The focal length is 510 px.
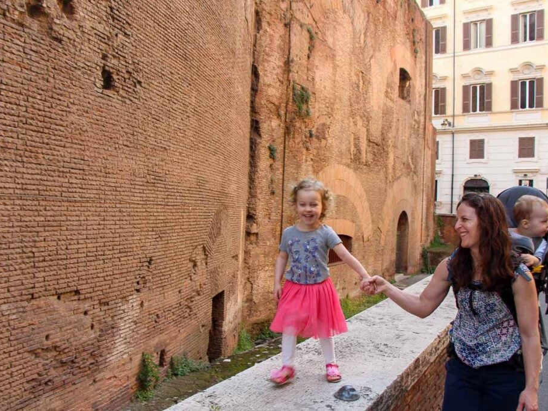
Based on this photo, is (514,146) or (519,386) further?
(514,146)

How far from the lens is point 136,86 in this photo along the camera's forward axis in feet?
13.7

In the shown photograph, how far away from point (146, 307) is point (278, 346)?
3.31 metres

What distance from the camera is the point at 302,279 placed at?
125 inches

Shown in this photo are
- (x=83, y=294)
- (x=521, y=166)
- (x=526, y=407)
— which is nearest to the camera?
(x=526, y=407)

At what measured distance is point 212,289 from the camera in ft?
19.6

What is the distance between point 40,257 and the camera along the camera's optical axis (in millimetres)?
3256

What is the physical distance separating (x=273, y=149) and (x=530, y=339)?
239 inches

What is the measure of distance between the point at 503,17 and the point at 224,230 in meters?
29.2

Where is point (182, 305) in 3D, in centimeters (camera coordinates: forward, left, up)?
(517, 92, -101)

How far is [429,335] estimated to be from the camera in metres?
4.00

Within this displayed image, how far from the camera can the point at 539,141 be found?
1115 inches

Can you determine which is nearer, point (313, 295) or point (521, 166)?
point (313, 295)

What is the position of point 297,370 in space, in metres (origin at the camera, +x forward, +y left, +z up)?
(3.24, -0.15, -1.05)

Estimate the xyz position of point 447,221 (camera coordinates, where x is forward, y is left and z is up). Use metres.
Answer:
(18.90, -6.44, -0.58)

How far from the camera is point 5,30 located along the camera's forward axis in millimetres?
2965

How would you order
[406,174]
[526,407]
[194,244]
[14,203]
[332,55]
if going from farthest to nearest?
[406,174] > [332,55] > [194,244] > [14,203] > [526,407]

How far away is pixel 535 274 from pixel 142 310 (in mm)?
3051

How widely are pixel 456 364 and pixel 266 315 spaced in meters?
5.66

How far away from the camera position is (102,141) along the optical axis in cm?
378

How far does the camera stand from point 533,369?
2.23 meters

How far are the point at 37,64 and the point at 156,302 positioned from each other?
2.31m

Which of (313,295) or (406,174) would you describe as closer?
(313,295)
